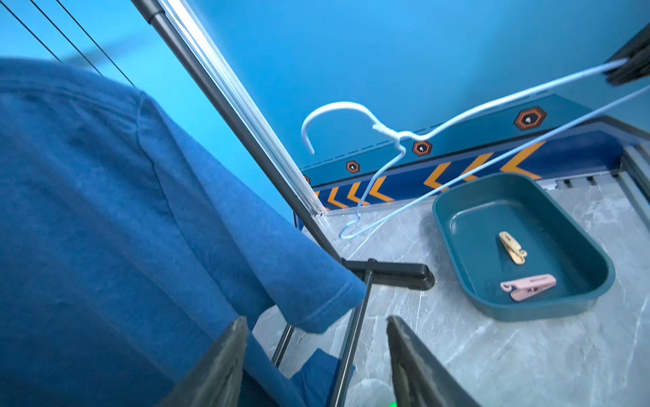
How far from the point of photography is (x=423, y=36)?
0.423 m

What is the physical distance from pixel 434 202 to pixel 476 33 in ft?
0.945

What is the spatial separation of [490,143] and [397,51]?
27.7cm

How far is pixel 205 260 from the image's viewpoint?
0.193 metres

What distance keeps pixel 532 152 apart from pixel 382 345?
48.3 cm

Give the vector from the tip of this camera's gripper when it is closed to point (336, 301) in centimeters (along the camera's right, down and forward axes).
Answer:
(1.4, 2.5, 8.6)

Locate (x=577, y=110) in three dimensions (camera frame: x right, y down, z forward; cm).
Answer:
(46.6, -15.0, 40.8)

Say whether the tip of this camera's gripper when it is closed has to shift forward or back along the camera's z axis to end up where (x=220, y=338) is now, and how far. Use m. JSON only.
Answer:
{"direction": "back", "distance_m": 0.020}

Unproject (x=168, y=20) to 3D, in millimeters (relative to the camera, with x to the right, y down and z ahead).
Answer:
(-194, -217, 294)

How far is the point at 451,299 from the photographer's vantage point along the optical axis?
39.7 cm

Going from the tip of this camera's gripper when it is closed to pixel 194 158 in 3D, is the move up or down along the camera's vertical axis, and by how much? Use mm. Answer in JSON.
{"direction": "up", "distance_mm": 76}

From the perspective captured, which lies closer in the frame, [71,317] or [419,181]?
[71,317]

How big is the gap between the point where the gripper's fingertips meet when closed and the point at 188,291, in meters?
0.131

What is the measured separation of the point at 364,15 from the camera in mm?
434

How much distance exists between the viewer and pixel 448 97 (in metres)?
0.473

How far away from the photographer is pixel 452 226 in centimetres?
48.8

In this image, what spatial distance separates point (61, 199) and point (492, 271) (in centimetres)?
53.6

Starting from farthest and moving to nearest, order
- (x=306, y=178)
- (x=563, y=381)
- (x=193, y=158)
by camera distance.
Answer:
(x=306, y=178)
(x=563, y=381)
(x=193, y=158)

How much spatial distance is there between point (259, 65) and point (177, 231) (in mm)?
533

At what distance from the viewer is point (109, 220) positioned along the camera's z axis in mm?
149

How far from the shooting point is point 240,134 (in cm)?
36.8

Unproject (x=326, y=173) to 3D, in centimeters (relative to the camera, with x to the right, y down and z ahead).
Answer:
(2.7, -8.2, 74.8)

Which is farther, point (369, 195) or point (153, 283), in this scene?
point (369, 195)

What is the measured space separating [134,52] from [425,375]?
0.694m

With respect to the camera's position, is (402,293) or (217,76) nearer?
(402,293)

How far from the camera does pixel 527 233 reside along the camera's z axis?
0.402 metres

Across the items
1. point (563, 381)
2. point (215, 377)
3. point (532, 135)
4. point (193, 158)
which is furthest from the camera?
point (532, 135)
